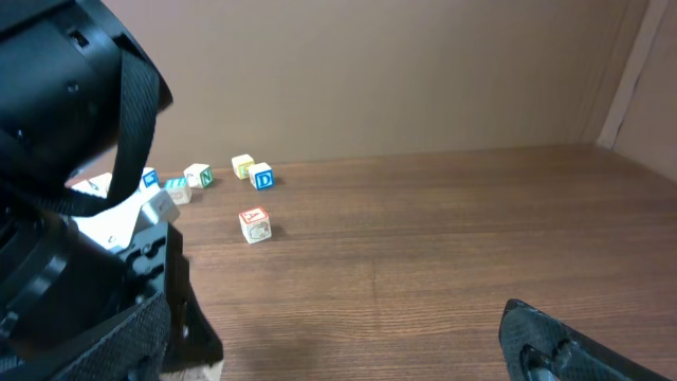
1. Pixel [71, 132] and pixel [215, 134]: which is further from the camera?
Pixel [215, 134] sits farther back.
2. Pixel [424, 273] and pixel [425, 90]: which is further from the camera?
Pixel [425, 90] sits farther back.
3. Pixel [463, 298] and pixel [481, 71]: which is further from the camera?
Pixel [481, 71] sits farther back.
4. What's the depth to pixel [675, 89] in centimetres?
The depth is 53.2 centimeters.
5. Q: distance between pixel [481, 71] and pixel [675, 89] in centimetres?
It's about 28.9 centimeters.
